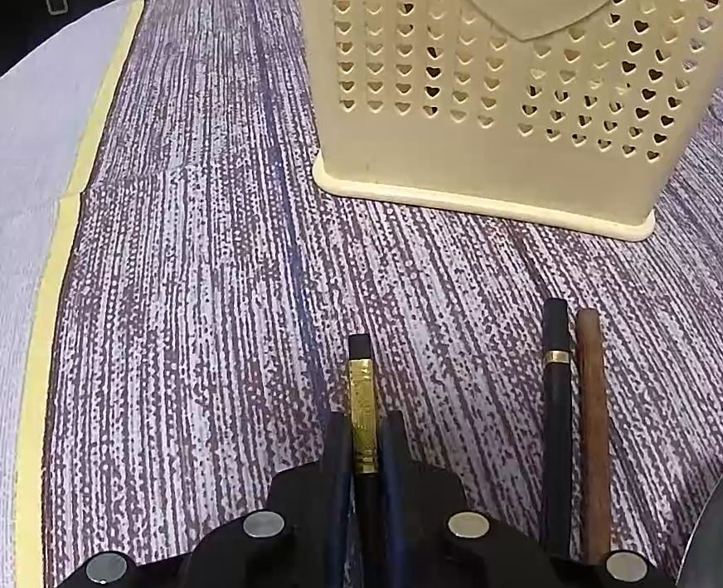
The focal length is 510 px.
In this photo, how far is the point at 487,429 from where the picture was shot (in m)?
0.129

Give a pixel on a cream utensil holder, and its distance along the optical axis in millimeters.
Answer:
(531, 8), 113 millimeters

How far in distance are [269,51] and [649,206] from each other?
0.210m

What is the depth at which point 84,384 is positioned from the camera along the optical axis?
138 millimetres

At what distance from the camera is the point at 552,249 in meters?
0.167

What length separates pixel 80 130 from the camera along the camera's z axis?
0.733 ft

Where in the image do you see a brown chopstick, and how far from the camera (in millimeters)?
(594, 434), 122 millimeters

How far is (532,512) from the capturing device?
0.375 feet

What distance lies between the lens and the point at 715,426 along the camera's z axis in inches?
4.85

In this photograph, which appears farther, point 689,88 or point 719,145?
point 719,145

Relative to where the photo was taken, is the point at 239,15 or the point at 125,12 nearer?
the point at 239,15

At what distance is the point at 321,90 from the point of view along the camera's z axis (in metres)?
0.153

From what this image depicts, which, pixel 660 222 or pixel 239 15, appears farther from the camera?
pixel 239 15

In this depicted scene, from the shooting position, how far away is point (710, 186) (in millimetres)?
189

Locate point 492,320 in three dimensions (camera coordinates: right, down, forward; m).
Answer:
(0.039, 0.008, 0.149)

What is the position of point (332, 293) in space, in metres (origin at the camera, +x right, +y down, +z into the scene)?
(-0.009, 0.000, 0.157)

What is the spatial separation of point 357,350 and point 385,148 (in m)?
0.070

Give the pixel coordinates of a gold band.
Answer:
(363, 398)

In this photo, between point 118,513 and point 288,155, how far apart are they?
0.146m

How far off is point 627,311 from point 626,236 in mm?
33
